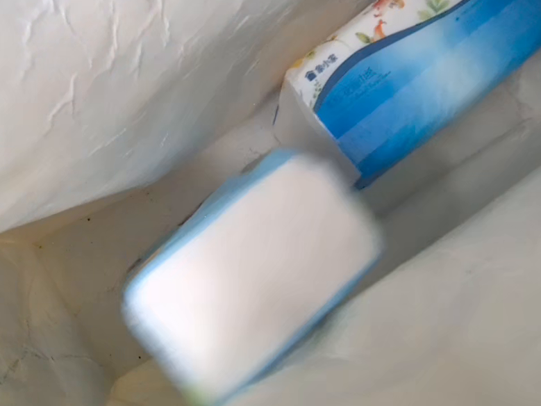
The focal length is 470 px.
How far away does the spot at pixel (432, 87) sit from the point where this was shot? The spot at pixel (432, 87) sits about 286 millimeters away.
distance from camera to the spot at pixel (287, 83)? 280 millimeters or so.
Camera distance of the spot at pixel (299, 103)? 277 millimeters.
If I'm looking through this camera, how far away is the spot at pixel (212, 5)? The depth is 146 millimeters.
